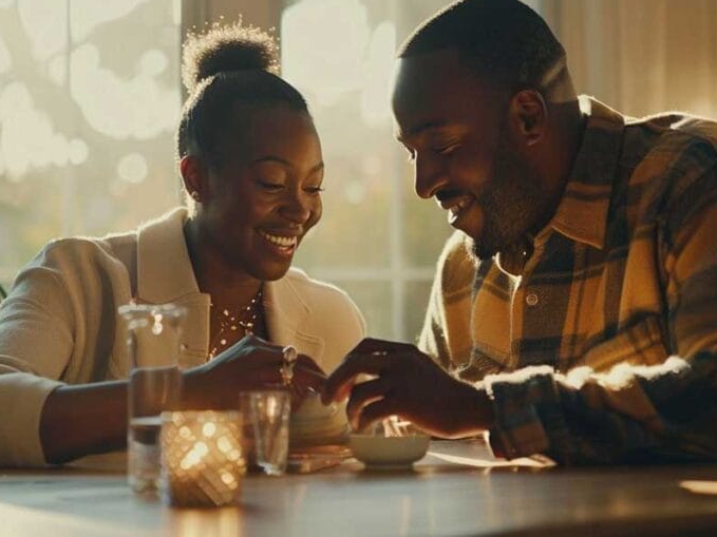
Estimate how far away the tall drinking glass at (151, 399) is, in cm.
144.8
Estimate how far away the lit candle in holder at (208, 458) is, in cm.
137.7
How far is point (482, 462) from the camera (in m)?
1.78
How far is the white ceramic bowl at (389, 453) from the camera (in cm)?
173.2
